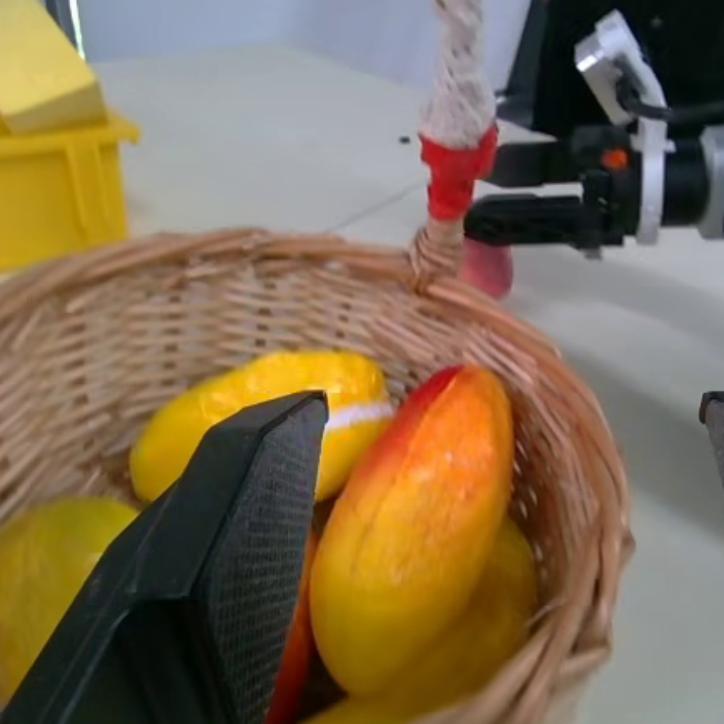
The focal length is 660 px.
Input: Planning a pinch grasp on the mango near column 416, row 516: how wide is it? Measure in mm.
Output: 48 mm.
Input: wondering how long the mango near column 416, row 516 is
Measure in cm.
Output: 10.9 cm.
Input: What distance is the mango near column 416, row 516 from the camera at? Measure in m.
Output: 0.187 m.
